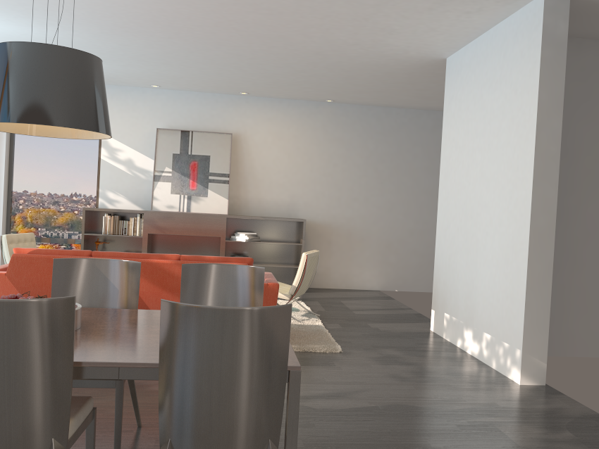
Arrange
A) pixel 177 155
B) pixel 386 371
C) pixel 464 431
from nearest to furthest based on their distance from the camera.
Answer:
pixel 464 431 < pixel 386 371 < pixel 177 155

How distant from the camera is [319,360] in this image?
547cm

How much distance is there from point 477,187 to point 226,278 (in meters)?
3.28

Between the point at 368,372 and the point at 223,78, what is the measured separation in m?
5.40

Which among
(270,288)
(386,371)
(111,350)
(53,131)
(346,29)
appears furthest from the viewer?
(346,29)

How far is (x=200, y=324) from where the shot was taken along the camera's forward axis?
2154 mm

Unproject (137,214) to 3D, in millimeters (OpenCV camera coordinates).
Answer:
(-2601, -152, 10075)

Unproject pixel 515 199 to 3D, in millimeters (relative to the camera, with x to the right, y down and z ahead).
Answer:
(1827, -212, 5246)

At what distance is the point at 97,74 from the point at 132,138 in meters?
7.64

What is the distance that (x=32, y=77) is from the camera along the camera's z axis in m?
2.60

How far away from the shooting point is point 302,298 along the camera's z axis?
30.3ft

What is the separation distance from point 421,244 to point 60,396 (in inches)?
357

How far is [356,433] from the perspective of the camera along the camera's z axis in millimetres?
3708

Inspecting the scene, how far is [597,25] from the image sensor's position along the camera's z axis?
565 cm

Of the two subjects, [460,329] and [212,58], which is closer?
[460,329]

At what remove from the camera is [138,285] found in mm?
3540

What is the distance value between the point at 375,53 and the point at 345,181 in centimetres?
369

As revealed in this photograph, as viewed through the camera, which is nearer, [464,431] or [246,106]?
[464,431]

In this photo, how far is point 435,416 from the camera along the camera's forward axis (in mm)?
4107

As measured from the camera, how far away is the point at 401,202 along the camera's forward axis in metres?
10.7

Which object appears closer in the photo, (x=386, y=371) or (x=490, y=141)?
(x=386, y=371)

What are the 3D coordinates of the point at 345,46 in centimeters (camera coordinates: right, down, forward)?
(51, -197, 689)

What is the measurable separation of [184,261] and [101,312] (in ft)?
7.31
